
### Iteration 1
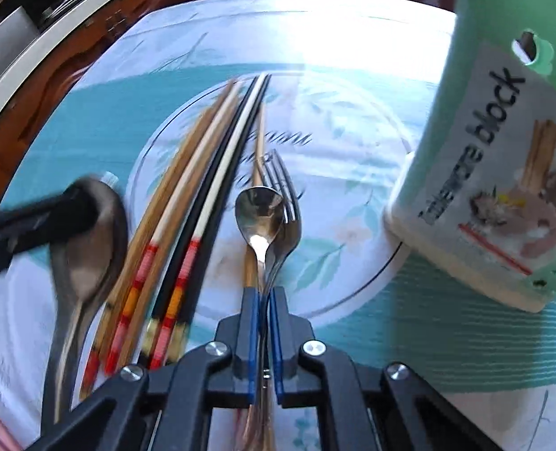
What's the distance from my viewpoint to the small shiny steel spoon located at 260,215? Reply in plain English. The small shiny steel spoon located at 260,215 sits about 0.134 m away.
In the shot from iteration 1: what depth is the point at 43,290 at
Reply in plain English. That's 0.155 m.

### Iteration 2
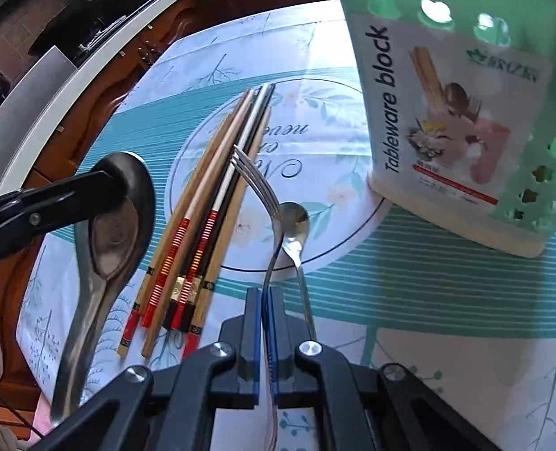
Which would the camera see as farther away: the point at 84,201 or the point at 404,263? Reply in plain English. the point at 404,263
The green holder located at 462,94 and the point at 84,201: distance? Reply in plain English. 0.143 m or so.
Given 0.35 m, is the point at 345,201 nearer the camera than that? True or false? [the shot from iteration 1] true
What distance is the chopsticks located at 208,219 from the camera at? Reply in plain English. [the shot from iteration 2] It's about 0.191 m away.
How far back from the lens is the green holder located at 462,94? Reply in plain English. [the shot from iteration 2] 0.068 m or so.
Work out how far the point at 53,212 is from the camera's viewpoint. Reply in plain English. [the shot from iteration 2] About 0.076 m from the camera.
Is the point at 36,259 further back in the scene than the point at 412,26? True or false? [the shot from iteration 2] true
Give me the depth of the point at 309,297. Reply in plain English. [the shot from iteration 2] Depth: 0.149 m.
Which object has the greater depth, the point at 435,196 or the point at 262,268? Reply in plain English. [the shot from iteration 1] The point at 262,268 is deeper.
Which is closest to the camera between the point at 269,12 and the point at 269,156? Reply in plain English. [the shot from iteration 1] Closer: the point at 269,156
